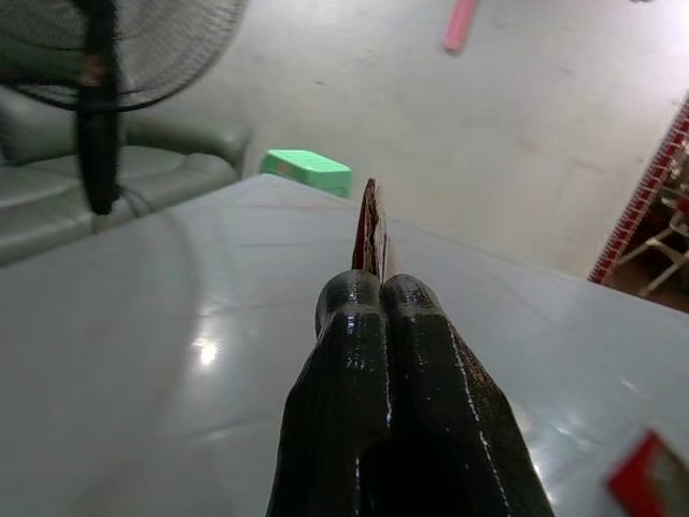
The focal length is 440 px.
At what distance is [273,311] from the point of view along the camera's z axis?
36.1 centimetres

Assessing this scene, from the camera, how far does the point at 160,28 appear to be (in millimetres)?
545

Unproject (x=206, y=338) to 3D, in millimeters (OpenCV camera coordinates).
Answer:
(-100, 58, 308)

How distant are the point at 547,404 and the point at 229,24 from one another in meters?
0.522

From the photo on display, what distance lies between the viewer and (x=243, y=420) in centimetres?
25.0

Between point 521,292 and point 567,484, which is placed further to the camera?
point 521,292

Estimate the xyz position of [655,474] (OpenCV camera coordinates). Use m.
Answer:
(0.170, 0.121, 0.241)

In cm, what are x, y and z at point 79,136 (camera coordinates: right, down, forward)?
(-39.8, -17.8, 64.8)

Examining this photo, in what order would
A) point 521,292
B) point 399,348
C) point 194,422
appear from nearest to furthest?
point 399,348 → point 194,422 → point 521,292

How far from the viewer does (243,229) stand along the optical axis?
1.626ft

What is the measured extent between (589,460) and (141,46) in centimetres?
65.7

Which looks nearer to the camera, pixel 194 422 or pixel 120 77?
pixel 194 422

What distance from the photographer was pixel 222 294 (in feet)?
1.198

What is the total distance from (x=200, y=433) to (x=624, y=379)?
1.264ft

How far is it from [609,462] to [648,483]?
49mm

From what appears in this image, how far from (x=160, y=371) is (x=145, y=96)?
437 millimetres

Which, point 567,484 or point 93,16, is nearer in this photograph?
point 567,484

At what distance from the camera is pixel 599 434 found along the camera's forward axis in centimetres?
31.6

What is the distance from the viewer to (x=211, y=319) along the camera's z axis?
33.1 centimetres

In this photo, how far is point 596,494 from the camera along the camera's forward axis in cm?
25.8

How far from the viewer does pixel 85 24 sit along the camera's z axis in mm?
568

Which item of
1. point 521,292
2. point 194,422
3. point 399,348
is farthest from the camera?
point 521,292
